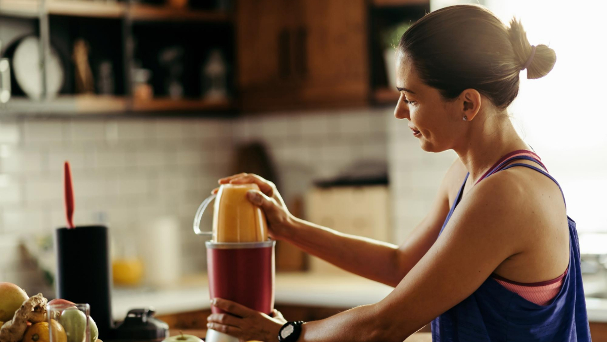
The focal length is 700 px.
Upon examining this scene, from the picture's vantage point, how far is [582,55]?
301cm

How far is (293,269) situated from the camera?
3598 millimetres

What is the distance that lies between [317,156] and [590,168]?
1.35 metres

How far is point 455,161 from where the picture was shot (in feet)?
5.88

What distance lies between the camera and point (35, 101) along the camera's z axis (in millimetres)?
2914

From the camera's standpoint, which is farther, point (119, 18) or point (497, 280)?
point (119, 18)

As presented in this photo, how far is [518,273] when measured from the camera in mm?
1360

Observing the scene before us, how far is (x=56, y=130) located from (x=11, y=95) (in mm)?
279

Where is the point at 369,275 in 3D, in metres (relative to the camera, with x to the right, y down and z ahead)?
(0.18, 0.28, 1.87)

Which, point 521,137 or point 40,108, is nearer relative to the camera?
point 521,137

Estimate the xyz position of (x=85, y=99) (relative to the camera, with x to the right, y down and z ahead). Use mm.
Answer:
(-956, -313, 3078)

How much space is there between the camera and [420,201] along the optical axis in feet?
10.6

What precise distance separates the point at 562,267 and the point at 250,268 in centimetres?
64

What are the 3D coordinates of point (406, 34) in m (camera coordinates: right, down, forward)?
(0.21, -0.28, 1.45)

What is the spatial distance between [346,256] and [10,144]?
6.10ft

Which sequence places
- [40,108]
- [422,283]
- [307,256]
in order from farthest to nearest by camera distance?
[307,256] > [40,108] > [422,283]

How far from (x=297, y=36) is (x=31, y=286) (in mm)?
1677

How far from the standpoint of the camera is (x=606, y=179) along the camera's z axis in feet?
9.96

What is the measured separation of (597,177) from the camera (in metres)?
3.05

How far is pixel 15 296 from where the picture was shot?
4.33 feet

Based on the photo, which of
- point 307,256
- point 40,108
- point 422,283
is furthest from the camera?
point 307,256

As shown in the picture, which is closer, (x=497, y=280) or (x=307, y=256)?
(x=497, y=280)

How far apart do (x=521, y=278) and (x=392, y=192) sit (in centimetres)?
197
